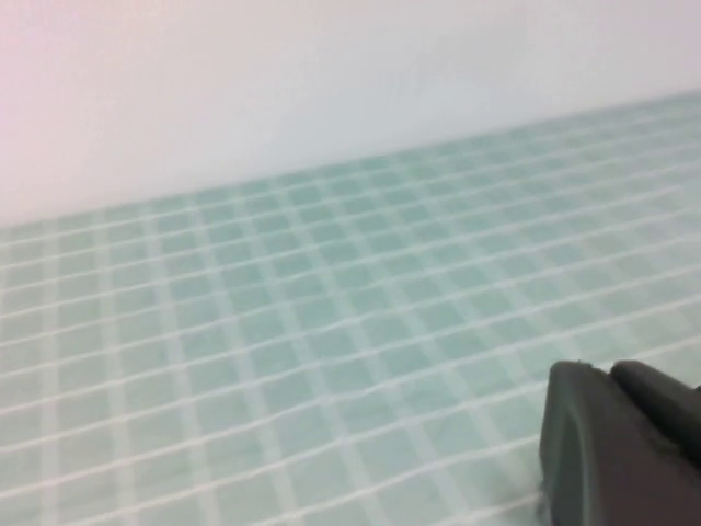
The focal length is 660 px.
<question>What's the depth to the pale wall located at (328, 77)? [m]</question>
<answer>It's about 0.715 m away.</answer>
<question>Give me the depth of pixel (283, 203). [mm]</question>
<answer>Looks like 720 mm.</answer>
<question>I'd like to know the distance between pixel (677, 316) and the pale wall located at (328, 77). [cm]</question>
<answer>About 41.7 cm apart.</answer>
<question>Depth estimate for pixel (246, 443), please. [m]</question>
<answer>Close to 0.457 m.</answer>
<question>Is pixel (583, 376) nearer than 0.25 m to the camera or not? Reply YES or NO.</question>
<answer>YES</answer>
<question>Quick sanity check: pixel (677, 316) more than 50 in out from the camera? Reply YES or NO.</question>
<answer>NO</answer>
